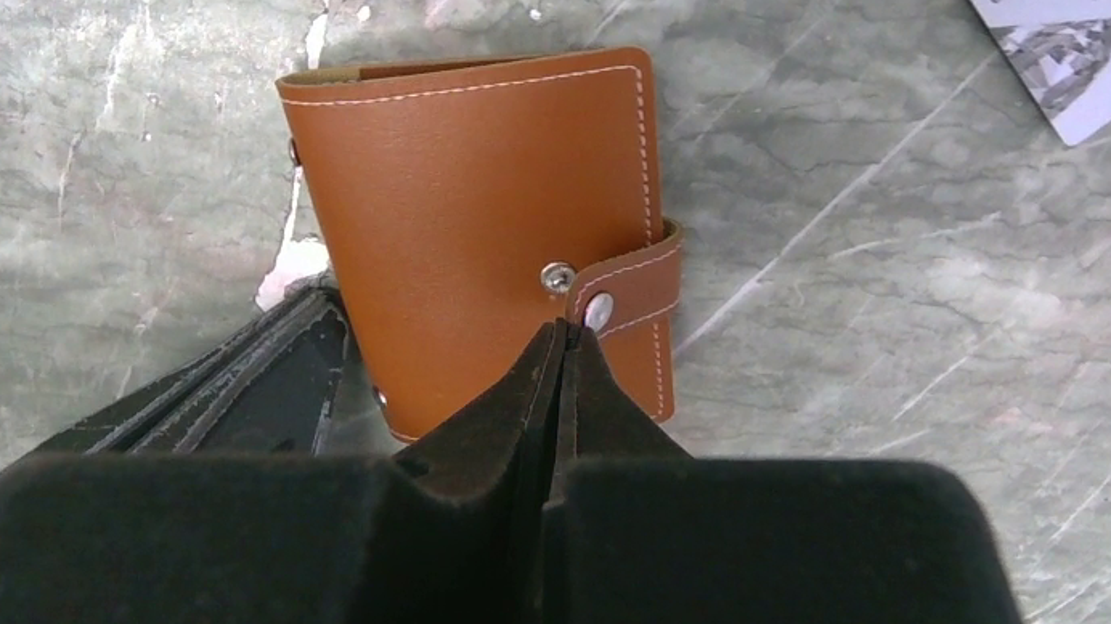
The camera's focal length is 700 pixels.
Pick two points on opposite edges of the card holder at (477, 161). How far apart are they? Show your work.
Physical span ≈ 8.1 cm
Edges: (331, 256), (679, 230)
Span in the image = √((679 − 331)² + (256 − 230)²) = 349 px
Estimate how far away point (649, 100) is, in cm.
14.8
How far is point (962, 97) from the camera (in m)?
0.17
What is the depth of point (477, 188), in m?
0.15
